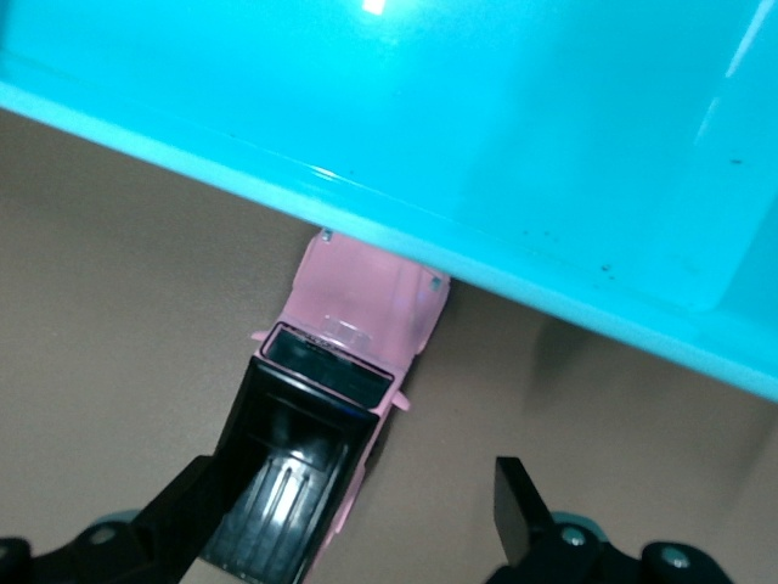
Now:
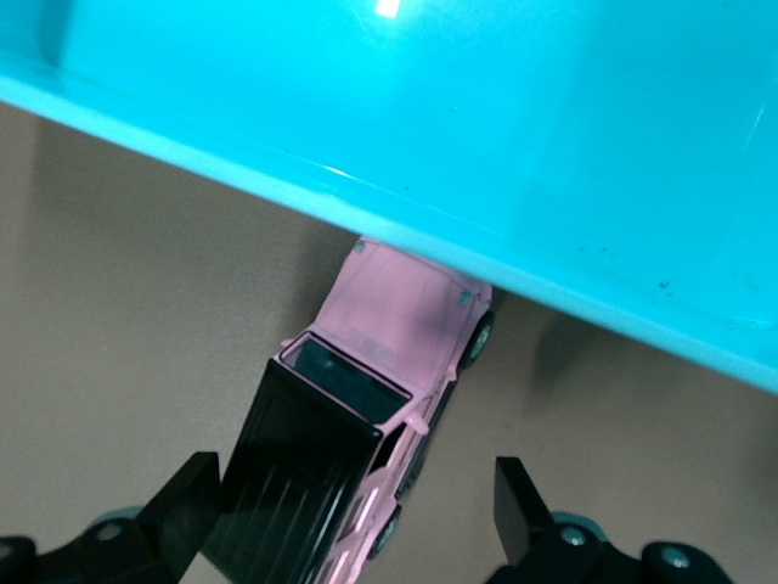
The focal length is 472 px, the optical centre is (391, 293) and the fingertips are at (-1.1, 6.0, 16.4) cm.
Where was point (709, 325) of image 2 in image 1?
[647, 307]
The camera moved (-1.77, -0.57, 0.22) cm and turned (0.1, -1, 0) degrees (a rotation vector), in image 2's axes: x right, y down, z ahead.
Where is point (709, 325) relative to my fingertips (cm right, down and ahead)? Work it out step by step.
In image 1: (647, 307)
Lens distortion: small
Without the rotation = (647, 307) rotated by (-0.1, 1, 0) degrees = (658, 308)
Disparity in x = 658 - 709 = -51 px
Pixels from centre = 658 - 391 = 267 px
Depth = (focal length * move right - pixels from centre * move ahead) / disparity = (472 * (-1.77) - 267 * 0.22) / (-51) = (-835.44 - 58.74) / (-51) = -894.18 / (-51) = 17.5 cm
Right of the camera = (x - centre x) * depth / focal length = (709 - 391) * 17.5 / 472 = 11.8 cm
Down from the camera = (y - centre y) * depth / focal length = (325 - 293) * 17.5 / 472 = 1.2 cm
From the fingertips = (right, down, depth) - fingertips = (11.8, 1.2, 17.5) - (-1.1, 6.0, 16.4) = (12.9, -4.8, 1.1) cm
If I closed now, would that point be between the fingertips? no
